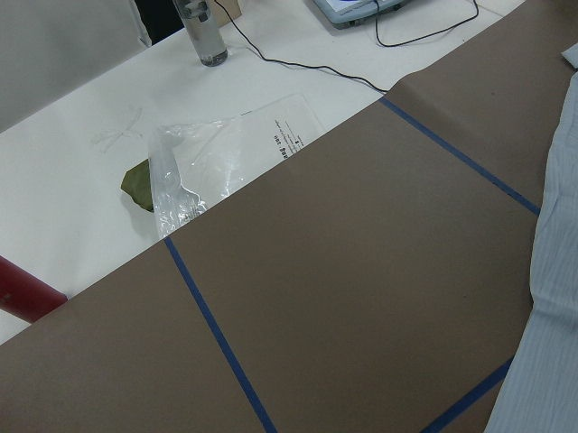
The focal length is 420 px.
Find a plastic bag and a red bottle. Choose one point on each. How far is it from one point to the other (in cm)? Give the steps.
Plastic bag: pixel (201, 162), depth ≈ 79.6 cm
Red bottle: pixel (27, 298), depth ≈ 63.0 cm
Gap in the image plane ≈ 32.1 cm
Depth gap = 79.6 − 63.0 = 16.6 cm
Total distance = √(gap in the image plane² + depth gap²) = √(32.1² + 16.6²) = 36.1 cm
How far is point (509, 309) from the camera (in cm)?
45.6
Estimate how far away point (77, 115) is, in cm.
101.9
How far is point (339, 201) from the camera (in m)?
0.583
